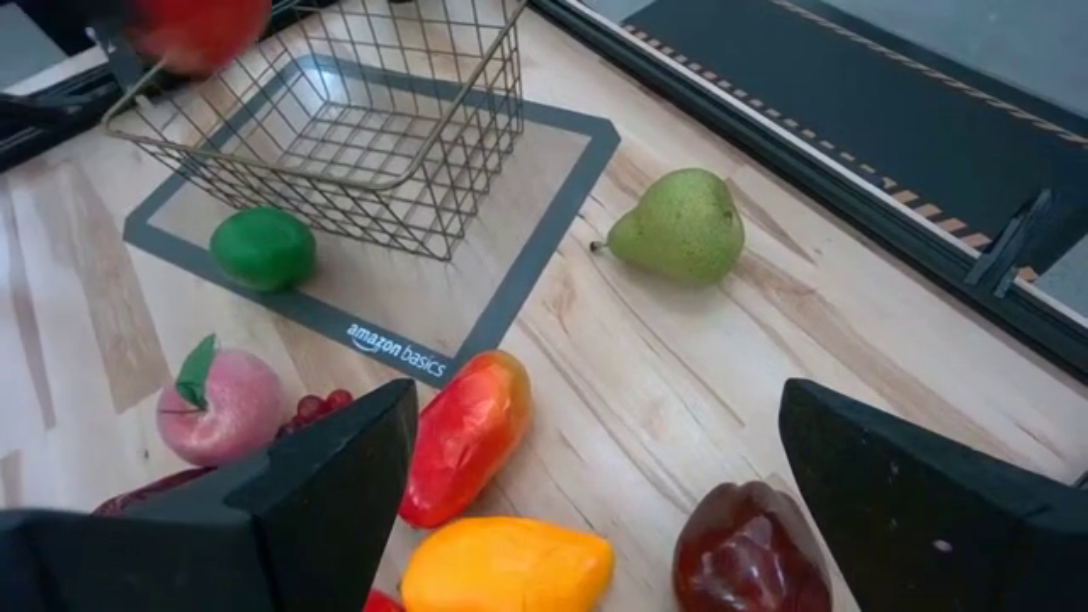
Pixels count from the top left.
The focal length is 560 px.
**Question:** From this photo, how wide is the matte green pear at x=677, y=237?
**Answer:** 7.8 centimeters

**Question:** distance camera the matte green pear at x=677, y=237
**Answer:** 36.8 centimeters

